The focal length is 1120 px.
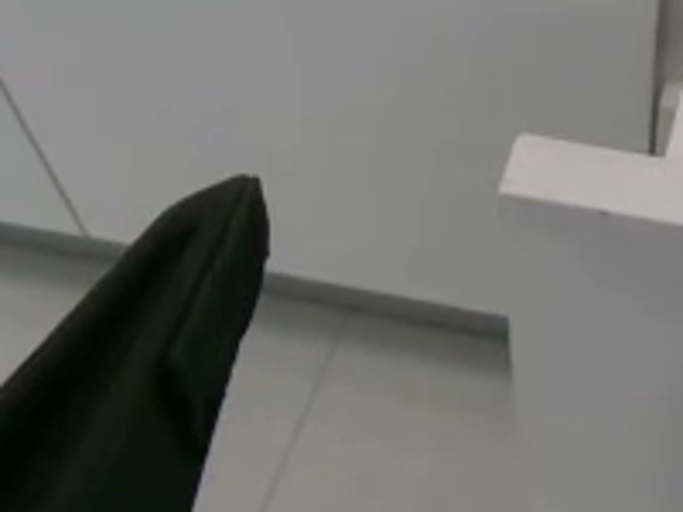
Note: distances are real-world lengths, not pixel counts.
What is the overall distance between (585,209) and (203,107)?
1.488ft

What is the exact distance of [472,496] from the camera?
2.189ft

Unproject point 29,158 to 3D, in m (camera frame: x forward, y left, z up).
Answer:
(0.750, 0.183, 0.059)

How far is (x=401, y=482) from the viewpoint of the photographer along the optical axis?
68.4 cm

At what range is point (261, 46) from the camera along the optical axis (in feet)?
1.93

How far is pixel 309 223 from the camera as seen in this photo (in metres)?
0.69

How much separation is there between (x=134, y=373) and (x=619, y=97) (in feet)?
1.49

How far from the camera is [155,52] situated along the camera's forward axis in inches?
24.57

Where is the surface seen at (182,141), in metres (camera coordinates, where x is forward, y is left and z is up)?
(0.675, 0.085, 0.065)

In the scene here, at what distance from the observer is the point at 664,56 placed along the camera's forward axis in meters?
0.50

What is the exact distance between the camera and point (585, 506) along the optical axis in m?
0.32

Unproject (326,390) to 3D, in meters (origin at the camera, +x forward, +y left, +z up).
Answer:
(0.733, 0.006, -0.086)

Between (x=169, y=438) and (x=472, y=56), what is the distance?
454mm

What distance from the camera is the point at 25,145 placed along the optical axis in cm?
73.7

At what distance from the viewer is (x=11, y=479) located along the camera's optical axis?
0.10m

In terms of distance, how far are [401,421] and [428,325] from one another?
73 millimetres
